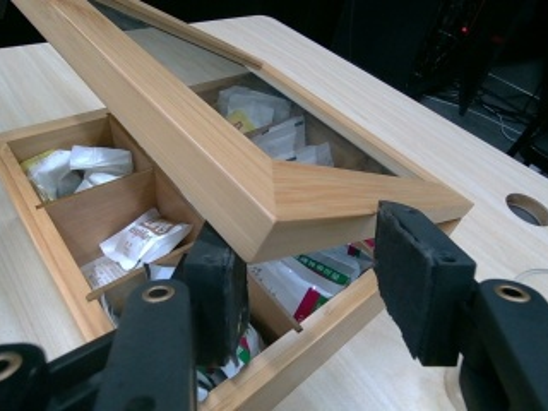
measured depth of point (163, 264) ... 192 mm
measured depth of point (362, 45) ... 1723 mm
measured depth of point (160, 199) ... 254 mm
